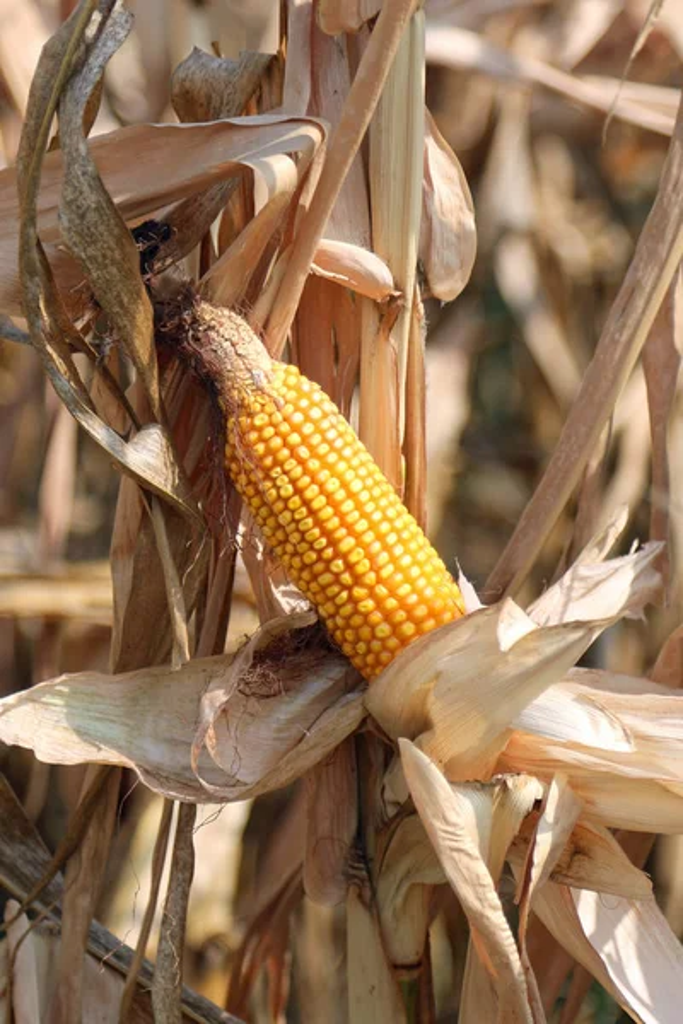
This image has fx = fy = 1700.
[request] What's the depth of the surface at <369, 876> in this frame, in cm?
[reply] 83.8 centimeters.
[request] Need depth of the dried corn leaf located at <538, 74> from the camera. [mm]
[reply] 1059 millimeters.
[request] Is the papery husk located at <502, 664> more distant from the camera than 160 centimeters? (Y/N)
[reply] N.
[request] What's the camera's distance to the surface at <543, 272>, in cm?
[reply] 111.8 centimeters.
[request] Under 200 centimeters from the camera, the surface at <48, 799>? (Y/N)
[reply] Y.
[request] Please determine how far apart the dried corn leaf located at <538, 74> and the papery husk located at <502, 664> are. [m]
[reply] 0.469 meters.
